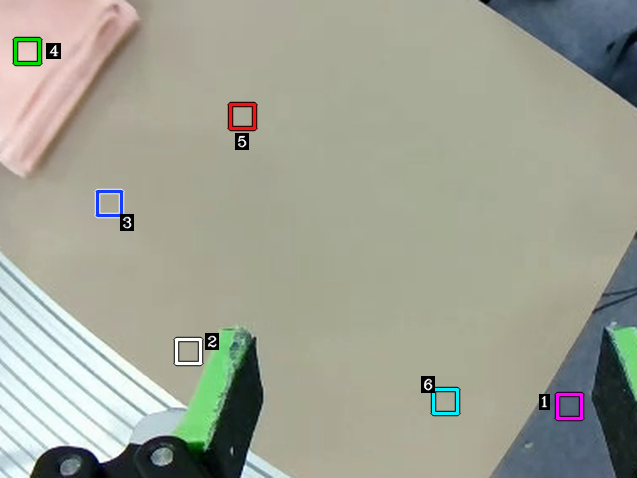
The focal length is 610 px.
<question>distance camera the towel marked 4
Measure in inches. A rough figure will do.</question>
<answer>About 25 inches</answer>
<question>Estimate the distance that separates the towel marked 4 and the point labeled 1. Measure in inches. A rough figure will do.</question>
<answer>About 60 inches</answer>
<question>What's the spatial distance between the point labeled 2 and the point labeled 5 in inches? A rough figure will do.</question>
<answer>About 11 inches</answer>
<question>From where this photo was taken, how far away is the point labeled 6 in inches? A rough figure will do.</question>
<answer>About 26 inches</answer>
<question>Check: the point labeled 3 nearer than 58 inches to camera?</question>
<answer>Yes</answer>
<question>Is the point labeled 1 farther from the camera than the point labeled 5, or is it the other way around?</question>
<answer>The point labeled 1</answer>
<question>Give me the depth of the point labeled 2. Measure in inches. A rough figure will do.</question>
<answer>About 27 inches</answer>
